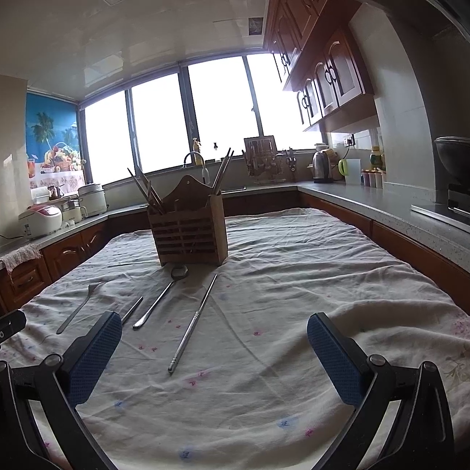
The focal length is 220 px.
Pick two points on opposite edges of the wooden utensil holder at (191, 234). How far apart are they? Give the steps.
Real size ~ 18.7 cm
Edge pixels: (181, 179), (192, 263)
Size in the image = sqrt((192 - 181)**2 + (263 - 179)**2) = 85 px
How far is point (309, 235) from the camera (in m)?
0.52
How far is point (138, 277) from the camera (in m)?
0.44
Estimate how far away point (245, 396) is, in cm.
15.4
